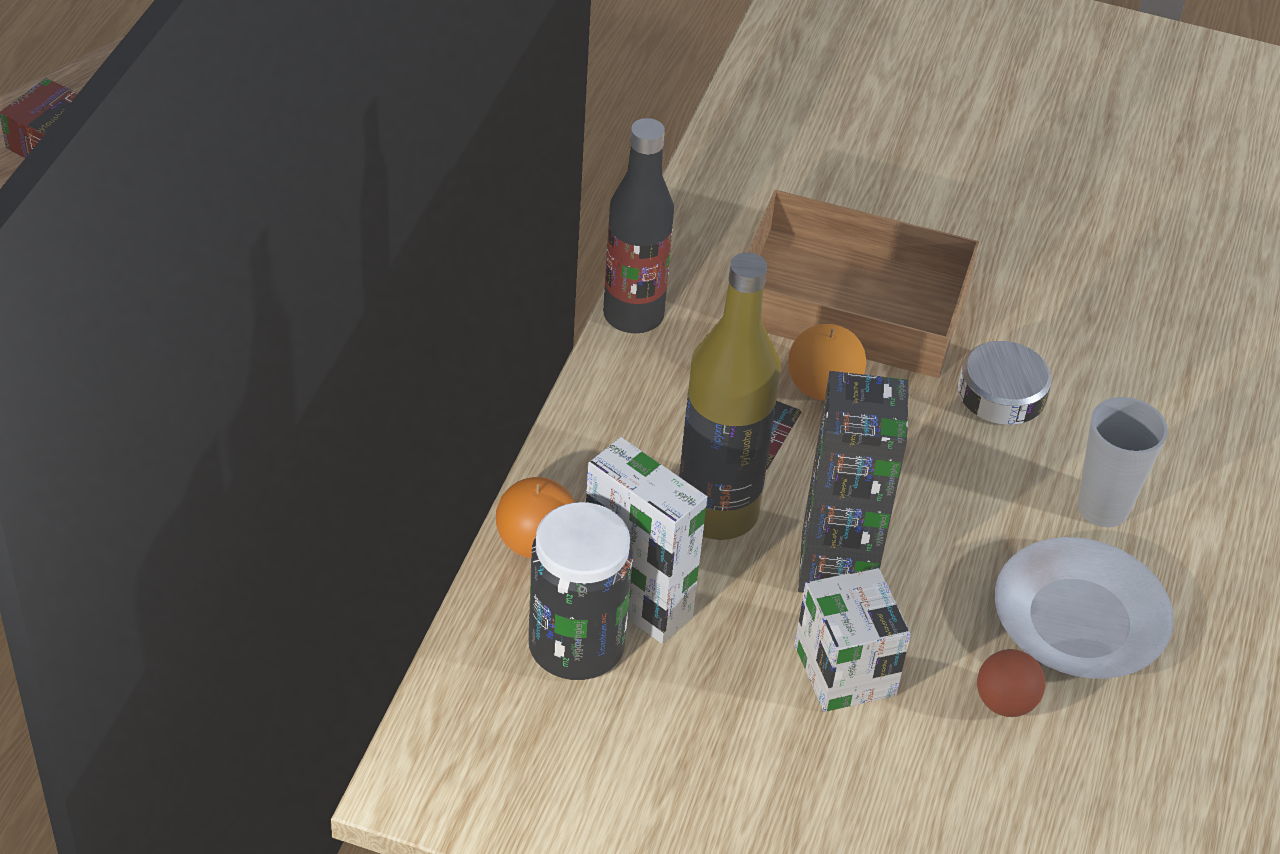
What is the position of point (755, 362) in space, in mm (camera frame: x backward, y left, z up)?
(-1900, -96, 53)

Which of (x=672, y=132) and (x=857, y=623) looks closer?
(x=857, y=623)

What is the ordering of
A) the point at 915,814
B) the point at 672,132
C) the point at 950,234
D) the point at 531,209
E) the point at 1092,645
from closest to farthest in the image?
the point at 915,814 → the point at 1092,645 → the point at 950,234 → the point at 531,209 → the point at 672,132

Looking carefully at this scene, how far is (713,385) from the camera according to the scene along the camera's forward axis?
6.268ft

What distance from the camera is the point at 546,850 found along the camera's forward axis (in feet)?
5.965

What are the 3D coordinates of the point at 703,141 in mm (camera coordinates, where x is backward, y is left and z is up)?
(-2414, -67, 301)

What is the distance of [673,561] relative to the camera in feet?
6.180

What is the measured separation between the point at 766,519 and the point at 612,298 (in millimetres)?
281

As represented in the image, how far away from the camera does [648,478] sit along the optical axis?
73.80 inches

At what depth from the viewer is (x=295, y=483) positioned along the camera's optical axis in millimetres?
2285

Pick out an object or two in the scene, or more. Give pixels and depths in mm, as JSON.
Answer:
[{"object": "ball", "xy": [1011, 683], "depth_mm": 1893}]

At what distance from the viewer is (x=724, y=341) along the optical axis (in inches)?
74.55

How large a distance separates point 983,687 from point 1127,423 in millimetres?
304

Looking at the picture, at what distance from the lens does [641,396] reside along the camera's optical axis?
7.084ft

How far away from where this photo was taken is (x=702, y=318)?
223.5 centimetres

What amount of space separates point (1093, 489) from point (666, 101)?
1949mm

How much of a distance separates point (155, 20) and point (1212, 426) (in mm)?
1064

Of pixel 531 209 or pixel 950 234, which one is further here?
pixel 531 209
